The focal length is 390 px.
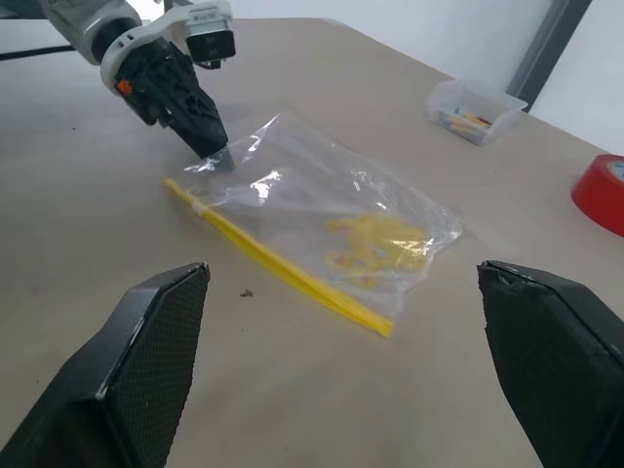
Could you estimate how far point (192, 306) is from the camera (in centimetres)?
8.9

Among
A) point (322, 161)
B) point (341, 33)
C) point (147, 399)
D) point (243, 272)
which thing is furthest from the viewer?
point (341, 33)

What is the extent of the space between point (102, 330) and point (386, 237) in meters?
0.267

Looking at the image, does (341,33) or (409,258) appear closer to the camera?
(409,258)

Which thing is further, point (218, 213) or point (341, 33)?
point (341, 33)

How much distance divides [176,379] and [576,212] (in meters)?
0.470

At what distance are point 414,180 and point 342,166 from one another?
0.076m

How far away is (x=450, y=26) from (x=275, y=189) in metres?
0.807

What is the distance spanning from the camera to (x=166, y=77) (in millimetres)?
297

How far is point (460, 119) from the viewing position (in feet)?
1.667

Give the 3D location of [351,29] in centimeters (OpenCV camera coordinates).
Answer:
(10.2, -46.8, 86.9)

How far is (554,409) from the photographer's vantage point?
0.068m

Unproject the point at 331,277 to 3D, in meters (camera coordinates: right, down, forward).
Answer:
(0.017, 0.030, 0.271)

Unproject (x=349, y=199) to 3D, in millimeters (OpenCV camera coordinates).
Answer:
(38, -32, 342)

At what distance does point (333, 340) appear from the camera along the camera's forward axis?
9.23 inches

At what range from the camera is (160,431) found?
2.70 inches

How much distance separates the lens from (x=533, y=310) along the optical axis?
2.93 inches

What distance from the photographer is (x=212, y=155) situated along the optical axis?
1.114 feet

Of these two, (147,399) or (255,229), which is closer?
(147,399)

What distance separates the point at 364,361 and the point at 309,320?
0.041 meters

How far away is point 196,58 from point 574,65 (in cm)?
91.7

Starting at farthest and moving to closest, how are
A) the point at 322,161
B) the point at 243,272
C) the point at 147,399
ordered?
the point at 322,161, the point at 243,272, the point at 147,399

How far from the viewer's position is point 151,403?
6.6 cm
